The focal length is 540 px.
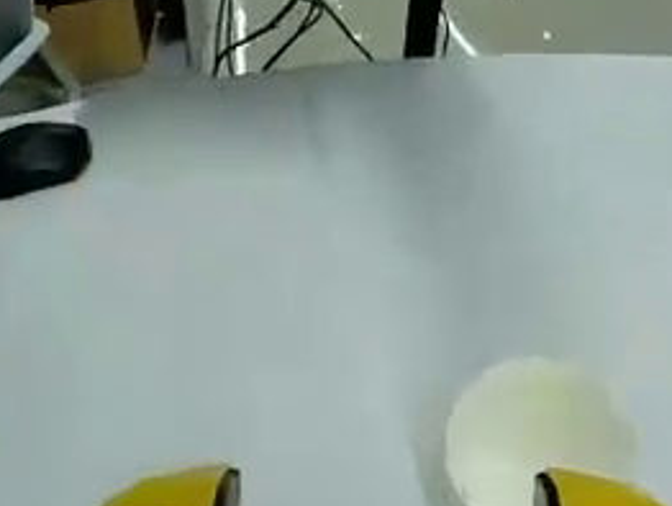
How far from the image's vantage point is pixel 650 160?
41.7cm

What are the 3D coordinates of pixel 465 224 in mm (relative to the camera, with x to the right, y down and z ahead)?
(88, -19, 358)

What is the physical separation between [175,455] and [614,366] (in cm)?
25.0

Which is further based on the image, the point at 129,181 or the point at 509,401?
the point at 129,181

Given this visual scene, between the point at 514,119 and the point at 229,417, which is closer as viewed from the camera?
the point at 229,417

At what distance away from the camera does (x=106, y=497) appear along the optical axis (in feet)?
0.765

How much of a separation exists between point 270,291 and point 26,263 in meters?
0.174

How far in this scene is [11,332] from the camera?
0.953ft

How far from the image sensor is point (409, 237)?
1.149ft

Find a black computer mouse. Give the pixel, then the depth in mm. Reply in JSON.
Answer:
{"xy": [37, 157], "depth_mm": 369}

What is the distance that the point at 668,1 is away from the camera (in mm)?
2524

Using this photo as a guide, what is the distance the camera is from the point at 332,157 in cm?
40.1

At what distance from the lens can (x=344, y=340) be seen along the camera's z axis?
0.299 meters

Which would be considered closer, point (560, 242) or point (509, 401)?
point (509, 401)

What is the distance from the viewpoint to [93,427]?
0.842 ft

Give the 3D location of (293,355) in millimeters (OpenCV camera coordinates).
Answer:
(-23, 56, 291)

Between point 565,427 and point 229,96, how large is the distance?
0.385 m

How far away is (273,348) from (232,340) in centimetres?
2.4
